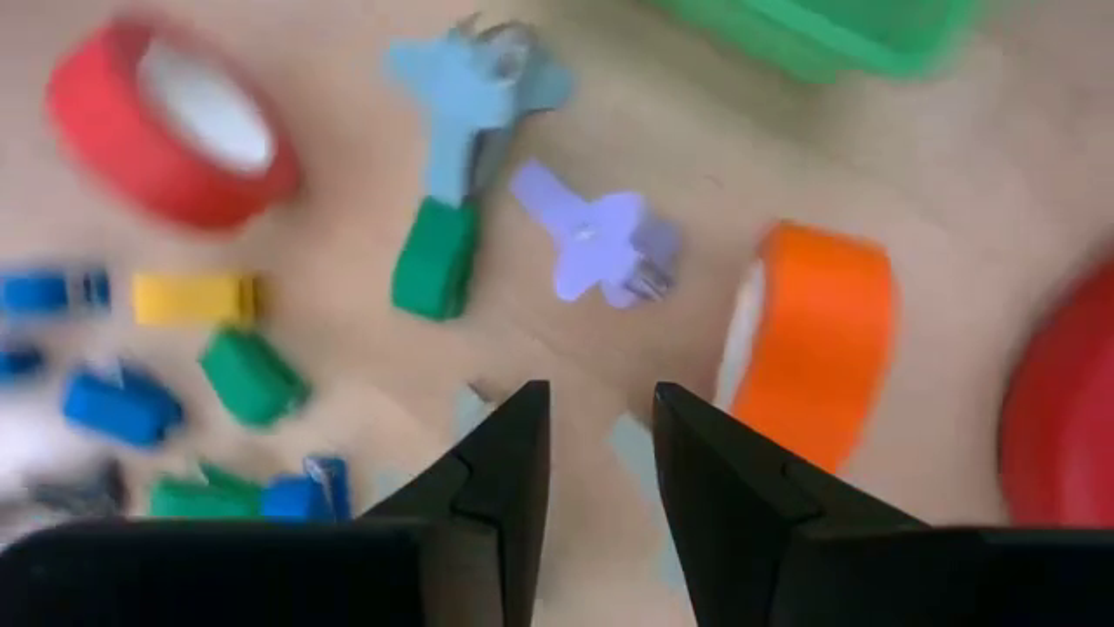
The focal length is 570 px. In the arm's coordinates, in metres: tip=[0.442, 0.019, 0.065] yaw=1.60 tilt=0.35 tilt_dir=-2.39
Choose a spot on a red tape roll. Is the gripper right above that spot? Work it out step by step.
Red tape roll: pixel (166, 121)
Spot straight below the gripper: (643, 350)
Error right in the picture ≈ -0.123 m
Error up in the picture ≈ 0.066 m
Picture right, in the arm's axes = (cos(yaw), sin(yaw)) = (cos(1.60), sin(1.60)) = (-0.029, 1.000)
Picture up, in the arm's axes = (-sin(yaw), cos(yaw)) = (-1.000, -0.029)
Move = error right * picture right + error up * picture up = -0.123 * (-0.029, 1.000) + 0.066 * (-1.000, -0.029) = (-0.062, -0.125) m
Goal = tip + move = (0.442, 0.019) + (-0.062, -0.125) = (0.380, -0.106) m
Length of the move = sqrt((-0.062)^2 + (-0.125)^2) = 0.140 m
Lined up (within 0.02 m)? 0.140 >= 0.02, so no
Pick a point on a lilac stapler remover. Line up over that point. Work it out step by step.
Lilac stapler remover: pixel (599, 235)
Spot straight below the gripper: (643, 350)
Error right in the picture ≈ -0.009 m
Error up in the picture ≈ 0.035 m
Picture right, in the arm's axes = (cos(yaw), sin(yaw)) = (cos(1.60), sin(1.60)) = (-0.029, 1.000)
Picture up, in the arm's axes = (-sin(yaw), cos(yaw)) = (-1.000, -0.029)
Move = error right * picture right + error up * picture up = -0.009 * (-0.029, 1.000) + 0.035 * (-1.000, -0.029) = (-0.035, -0.010) m
Goal = tip + move = (0.442, 0.019) + (-0.035, -0.010) = (0.407, 0.009) m
Length of the move = sqrt((-0.035)^2 + (-0.010)^2) = 0.036 m
Lined up already (within 0.02 m)? 0.036 >= 0.02, so no
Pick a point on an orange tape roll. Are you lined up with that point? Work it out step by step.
Orange tape roll: pixel (810, 340)
Spot straight below the gripper: (643, 350)
Error right in the picture ≈ 0.038 m
Error up in the picture ≈ 0.012 m
Picture right, in the arm's axes = (cos(yaw), sin(yaw)) = (cos(1.60), sin(1.60)) = (-0.029, 1.000)
Picture up, in the arm's axes = (-sin(yaw), cos(yaw)) = (-1.000, -0.029)
Move = error right * picture right + error up * picture up = 0.038 * (-0.029, 1.000) + 0.012 * (-1.000, -0.029) = (-0.013, 0.038) m
Goal = tip + move = (0.442, 0.019) + (-0.013, 0.038) = (0.429, 0.057) m
Length of the move = sqrt((-0.013)^2 + 0.038^2) = 0.040 m
Lined up (within 0.02 m)? 0.040 >= 0.02, so no
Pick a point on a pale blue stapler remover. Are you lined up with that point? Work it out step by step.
Pale blue stapler remover: pixel (470, 87)
Spot straight below the gripper: (643, 350)
Error right in the picture ≈ -0.041 m
Error up in the picture ≈ 0.071 m
Picture right, in the arm's axes = (cos(yaw), sin(yaw)) = (cos(1.60), sin(1.60)) = (-0.029, 1.000)
Picture up, in the arm's axes = (-sin(yaw), cos(yaw)) = (-1.000, -0.029)
Move = error right * picture right + error up * picture up = -0.041 * (-0.029, 1.000) + 0.071 * (-1.000, -0.029) = (-0.070, -0.043) m
Goal = tip + move = (0.442, 0.019) + (-0.070, -0.043) = (0.372, -0.024) m
Length of the move = sqrt((-0.070)^2 + (-0.043)^2) = 0.082 m
Lined up (within 0.02 m)? 0.082 >= 0.02, so no
